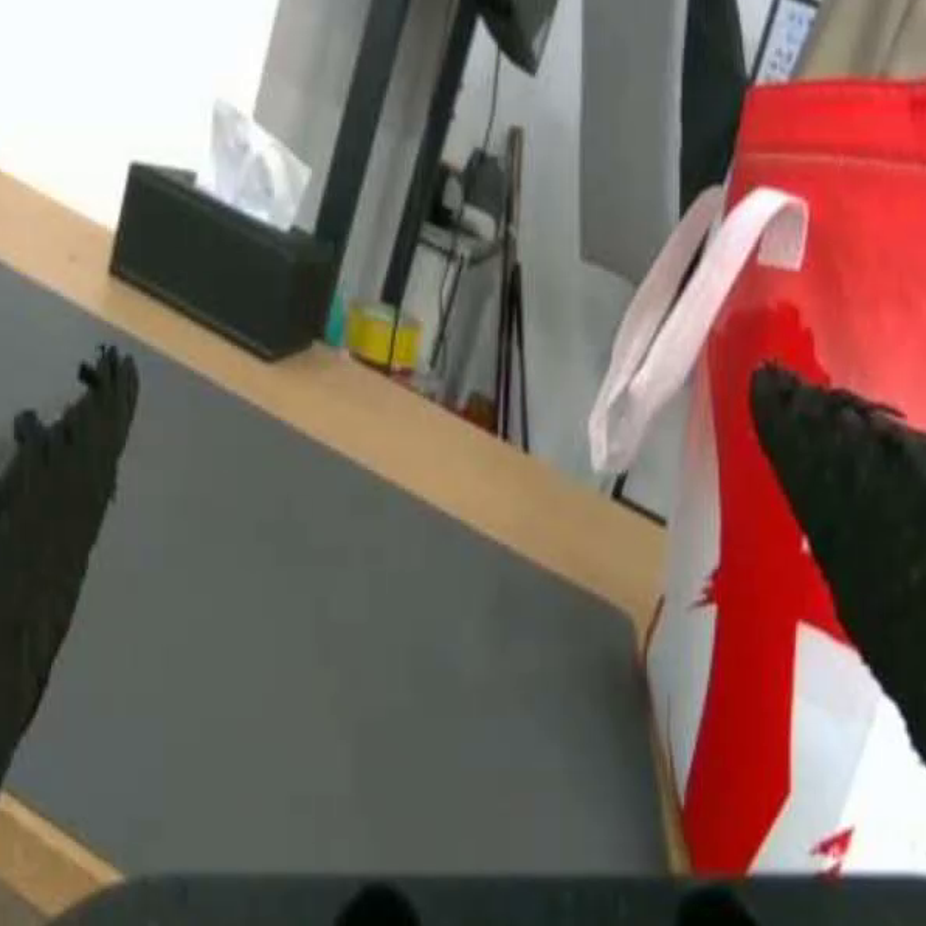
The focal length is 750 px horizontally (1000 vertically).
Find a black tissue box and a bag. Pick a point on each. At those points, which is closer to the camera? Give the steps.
Black tissue box: at (248, 279), depth ~ 75.7 cm
Bag: at (922, 241), depth ~ 25.2 cm
Depths: 25.2 < 75.7
Answer: bag
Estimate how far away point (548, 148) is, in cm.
296.7
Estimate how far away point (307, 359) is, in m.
0.83
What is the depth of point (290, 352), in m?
0.81
